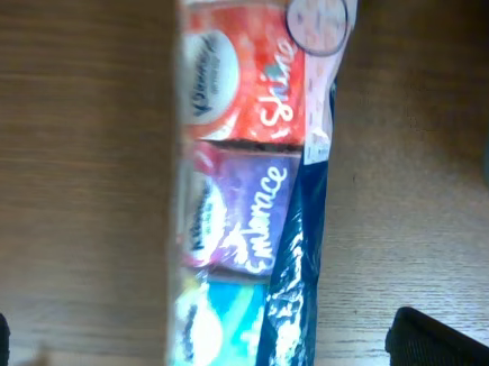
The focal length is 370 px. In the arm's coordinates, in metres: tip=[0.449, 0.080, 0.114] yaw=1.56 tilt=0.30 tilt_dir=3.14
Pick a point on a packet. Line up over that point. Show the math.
Packet: pixel (260, 46)
Going straight down, the gripper lands at: (210, 258)
Gap right in the picture ≈ 0.018 m
Gap up in the picture ≈ 0.084 m
Picture right, in the arm's axes = (cos(yaw), sin(yaw)) = (cos(1.56), sin(1.56)) = (0.011, 1.000)
Picture up, in the arm's axes = (-sin(yaw), cos(yaw)) = (-1.000, 0.011)
Move = gap right × picture right + gap up × picture up = 0.018 × (0.011, 1.000) + 0.084 × (-1.000, 0.011) = (-0.084, 0.019) m
New position = tip + move = (0.449, 0.080) + (-0.084, 0.019) = (0.365, 0.099) m
Length of the move = √((-0.084)² + 0.019²) = 0.086 m
Lined up already (within 0.02 m)? 0.086 ≥ 0.02, so no
